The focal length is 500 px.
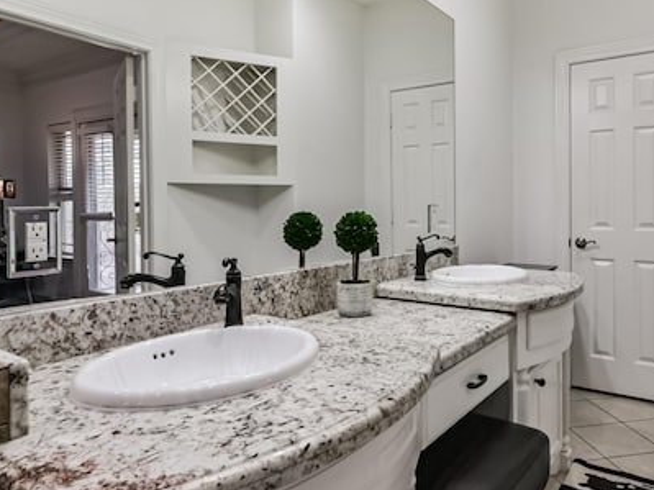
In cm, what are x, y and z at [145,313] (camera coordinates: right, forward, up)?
(-41, 125, -16)

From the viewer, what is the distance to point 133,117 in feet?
4.09

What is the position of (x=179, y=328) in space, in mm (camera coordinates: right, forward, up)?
(-352, 1312, -202)

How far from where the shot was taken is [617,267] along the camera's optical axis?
9.07 feet

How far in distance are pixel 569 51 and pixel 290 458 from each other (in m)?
3.04

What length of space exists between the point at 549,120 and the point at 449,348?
2.32 m

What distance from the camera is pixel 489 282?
1923 mm

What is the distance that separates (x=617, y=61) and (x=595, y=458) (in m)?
2.18

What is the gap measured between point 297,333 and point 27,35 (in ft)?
2.66

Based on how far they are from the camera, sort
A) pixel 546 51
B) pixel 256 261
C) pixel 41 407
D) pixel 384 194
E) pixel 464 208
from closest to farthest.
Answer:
pixel 41 407 → pixel 256 261 → pixel 384 194 → pixel 464 208 → pixel 546 51

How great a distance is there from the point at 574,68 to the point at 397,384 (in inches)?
108

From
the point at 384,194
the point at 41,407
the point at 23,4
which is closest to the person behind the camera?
the point at 41,407

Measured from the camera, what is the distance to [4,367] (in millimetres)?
731

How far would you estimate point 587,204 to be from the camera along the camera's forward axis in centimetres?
284

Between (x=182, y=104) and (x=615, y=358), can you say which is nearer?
(x=182, y=104)

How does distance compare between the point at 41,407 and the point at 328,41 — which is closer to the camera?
the point at 41,407

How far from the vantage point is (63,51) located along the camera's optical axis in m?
1.11

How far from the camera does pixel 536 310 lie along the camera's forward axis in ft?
5.36

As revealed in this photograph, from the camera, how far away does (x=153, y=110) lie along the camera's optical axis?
128cm

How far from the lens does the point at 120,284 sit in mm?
1233

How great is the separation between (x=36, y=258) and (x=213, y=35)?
2.30 ft

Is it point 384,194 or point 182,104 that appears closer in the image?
point 182,104

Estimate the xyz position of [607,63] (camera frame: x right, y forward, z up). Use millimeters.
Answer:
(1675, 2701, 1087)
